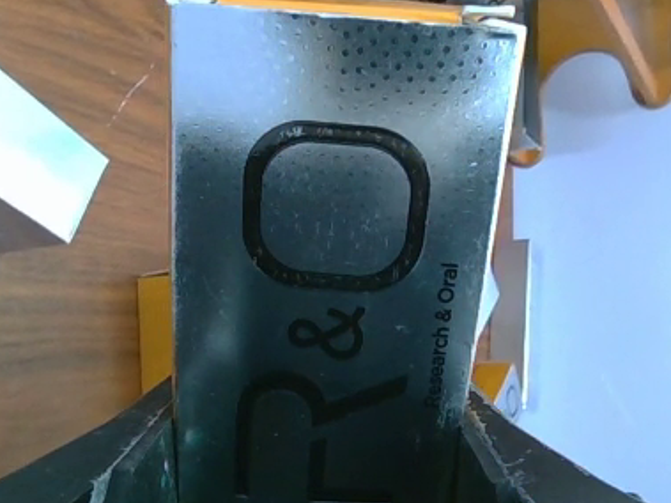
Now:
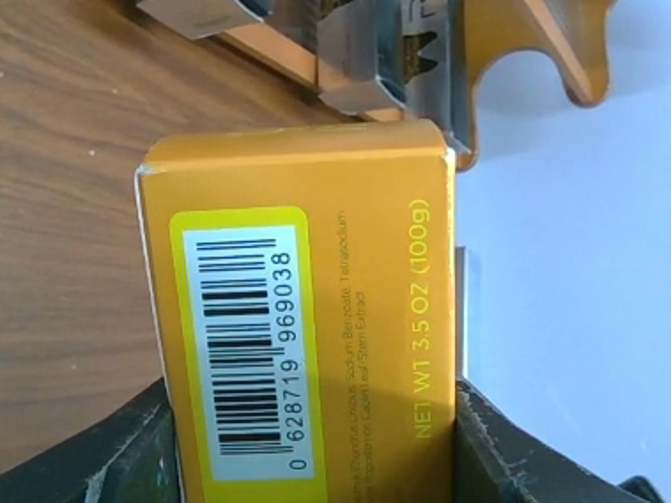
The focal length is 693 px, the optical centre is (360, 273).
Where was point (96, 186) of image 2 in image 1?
hidden
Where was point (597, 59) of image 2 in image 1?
[664, 62]
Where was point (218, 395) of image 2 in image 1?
moved
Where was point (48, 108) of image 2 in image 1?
hidden
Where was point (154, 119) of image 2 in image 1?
hidden
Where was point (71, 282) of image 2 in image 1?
hidden
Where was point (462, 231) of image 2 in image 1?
[524, 225]
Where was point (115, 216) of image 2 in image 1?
hidden
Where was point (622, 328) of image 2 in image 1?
out of view
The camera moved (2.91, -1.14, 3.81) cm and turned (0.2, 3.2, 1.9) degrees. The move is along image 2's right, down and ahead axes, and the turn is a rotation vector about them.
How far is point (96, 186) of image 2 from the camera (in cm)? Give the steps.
In image 1: hidden, so can't triangulate
Estimated depth: about 32.7 cm
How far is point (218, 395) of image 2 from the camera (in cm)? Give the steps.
In image 1: it moved, so can't triangulate
Estimated depth: about 11.1 cm
